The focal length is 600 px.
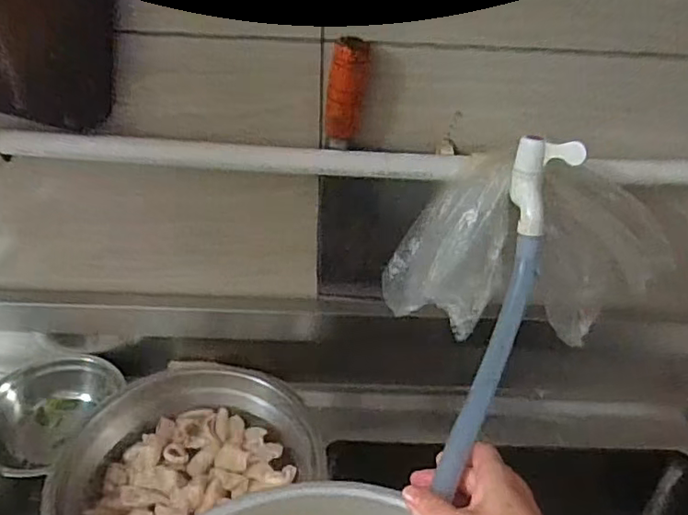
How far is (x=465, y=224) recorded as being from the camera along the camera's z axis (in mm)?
557

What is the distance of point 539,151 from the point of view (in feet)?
1.698

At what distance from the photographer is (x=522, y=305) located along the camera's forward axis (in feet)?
1.696

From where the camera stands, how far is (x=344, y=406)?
76.2 centimetres

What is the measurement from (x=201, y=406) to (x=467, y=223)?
0.396m

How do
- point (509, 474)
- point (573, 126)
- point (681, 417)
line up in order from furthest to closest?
point (681, 417), point (573, 126), point (509, 474)

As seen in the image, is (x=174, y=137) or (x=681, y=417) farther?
(x=681, y=417)

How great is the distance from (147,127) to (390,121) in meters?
0.246

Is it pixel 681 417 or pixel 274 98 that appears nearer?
pixel 274 98

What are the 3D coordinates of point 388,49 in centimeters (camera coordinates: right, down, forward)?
(4.2, -19.7, 56.4)

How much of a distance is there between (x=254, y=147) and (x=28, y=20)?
235mm

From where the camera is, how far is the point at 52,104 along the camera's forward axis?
0.578 m

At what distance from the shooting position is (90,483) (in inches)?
24.94

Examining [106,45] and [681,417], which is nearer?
[106,45]

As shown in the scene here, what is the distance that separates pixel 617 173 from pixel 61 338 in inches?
28.07

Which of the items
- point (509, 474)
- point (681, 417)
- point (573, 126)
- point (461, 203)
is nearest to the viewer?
point (509, 474)

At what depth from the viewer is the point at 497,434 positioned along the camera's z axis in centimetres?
74.1

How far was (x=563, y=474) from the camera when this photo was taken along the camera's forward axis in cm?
96.2

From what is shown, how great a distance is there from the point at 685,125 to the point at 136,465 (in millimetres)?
696

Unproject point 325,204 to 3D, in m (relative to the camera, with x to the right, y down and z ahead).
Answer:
(-0.021, -0.060, 0.672)

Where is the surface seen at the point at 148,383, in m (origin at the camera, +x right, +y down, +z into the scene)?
(-0.229, 0.147, 0.697)

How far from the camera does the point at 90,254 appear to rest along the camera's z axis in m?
1.012

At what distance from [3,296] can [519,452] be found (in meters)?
0.889
